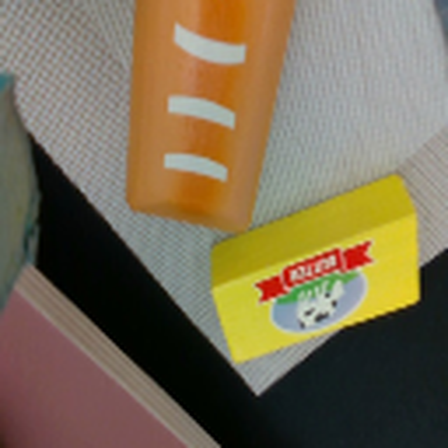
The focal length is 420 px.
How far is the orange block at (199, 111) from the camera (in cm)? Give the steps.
Actual span ≈ 4.7 cm
Edges: (130, 108), (269, 116)
Span in pixels = √((269 - 130)² + (116 - 108)²) = 139 px
Distance from the camera = focal length × actual span / span in pixels = 420 × 4.7 / 139 = 14.2 cm
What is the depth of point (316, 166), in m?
0.171
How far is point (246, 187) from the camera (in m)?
0.153
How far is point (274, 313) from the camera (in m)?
0.184
